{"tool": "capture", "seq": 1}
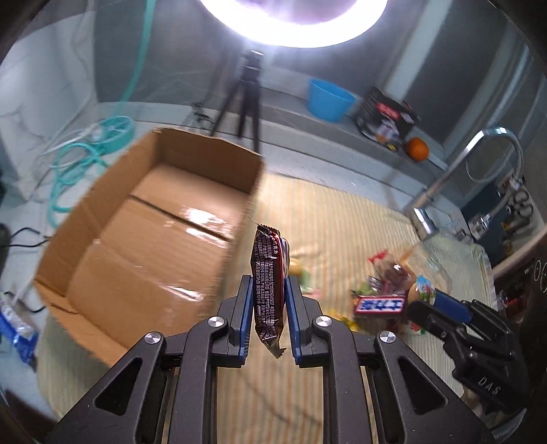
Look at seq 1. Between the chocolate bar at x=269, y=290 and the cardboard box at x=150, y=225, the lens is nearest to the chocolate bar.
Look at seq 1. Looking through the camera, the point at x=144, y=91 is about 0.340 metres away.
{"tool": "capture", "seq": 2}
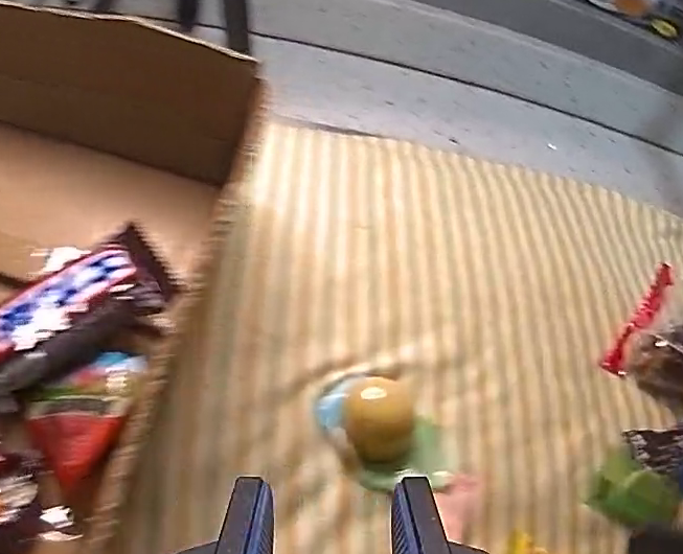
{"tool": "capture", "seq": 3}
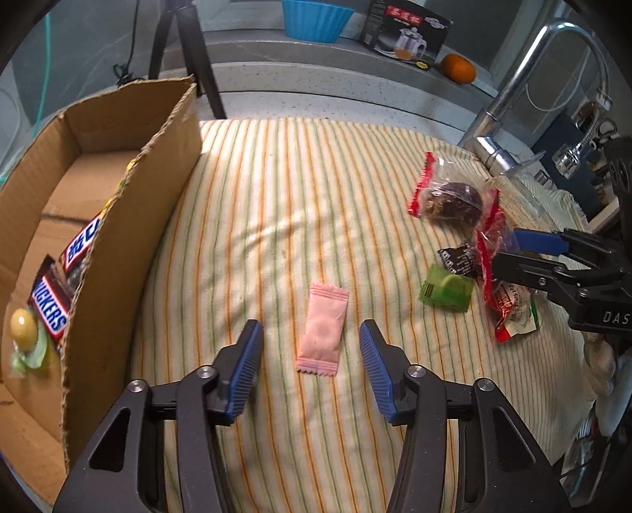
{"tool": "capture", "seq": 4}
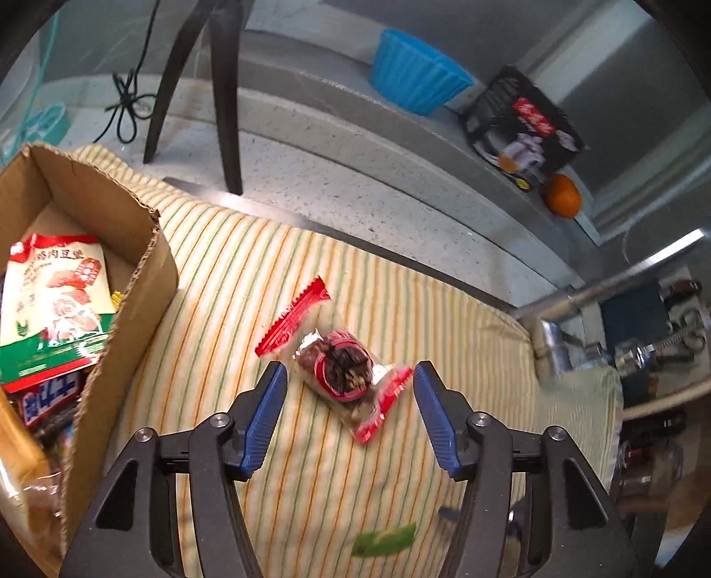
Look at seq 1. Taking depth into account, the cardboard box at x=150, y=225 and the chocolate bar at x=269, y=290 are 0.184 metres apart.
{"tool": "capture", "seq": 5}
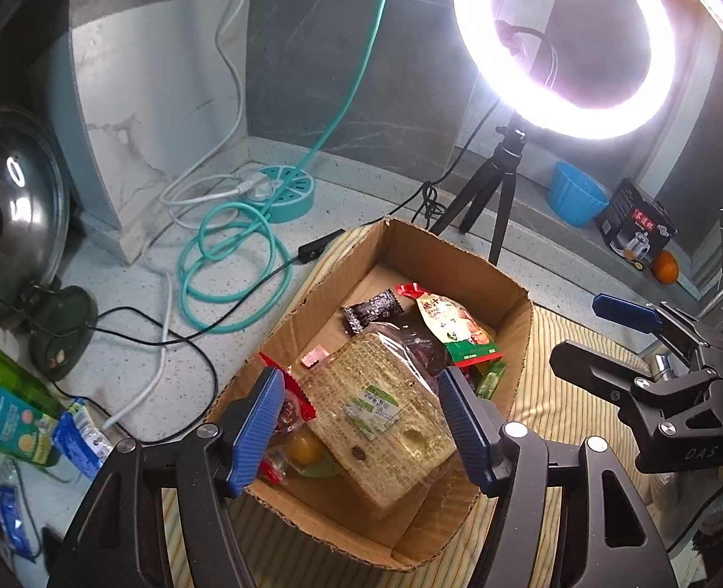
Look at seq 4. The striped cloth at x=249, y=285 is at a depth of 0.161 metres.
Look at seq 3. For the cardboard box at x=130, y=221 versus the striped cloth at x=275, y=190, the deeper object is the striped cloth.
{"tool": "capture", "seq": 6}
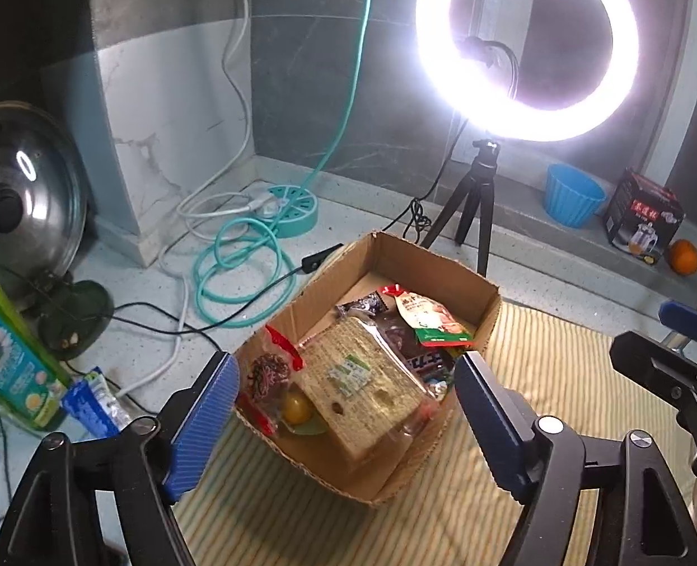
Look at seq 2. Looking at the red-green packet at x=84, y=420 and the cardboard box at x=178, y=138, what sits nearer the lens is the red-green packet.
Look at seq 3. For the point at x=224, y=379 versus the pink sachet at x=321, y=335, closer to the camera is the point at x=224, y=379.
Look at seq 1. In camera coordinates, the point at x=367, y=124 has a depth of 0.395 metres.
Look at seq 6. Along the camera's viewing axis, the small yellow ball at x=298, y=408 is 0.280 metres out.
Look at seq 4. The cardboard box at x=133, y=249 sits 0.114 metres from the camera.
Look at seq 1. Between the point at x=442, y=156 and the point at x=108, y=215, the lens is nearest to the point at x=108, y=215.
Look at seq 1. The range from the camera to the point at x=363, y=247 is 0.295 metres.
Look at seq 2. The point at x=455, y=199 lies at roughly 0.321 metres from the camera.
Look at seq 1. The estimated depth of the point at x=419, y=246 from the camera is 0.283 metres.
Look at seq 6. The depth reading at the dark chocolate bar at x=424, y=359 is 0.325 metres.
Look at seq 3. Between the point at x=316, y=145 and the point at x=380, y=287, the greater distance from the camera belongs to the point at x=316, y=145.
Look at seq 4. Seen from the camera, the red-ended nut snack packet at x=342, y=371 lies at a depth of 0.138 metres.
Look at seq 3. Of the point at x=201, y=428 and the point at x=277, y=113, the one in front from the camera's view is the point at x=201, y=428.
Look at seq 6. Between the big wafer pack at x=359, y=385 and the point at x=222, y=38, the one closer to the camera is the big wafer pack at x=359, y=385.
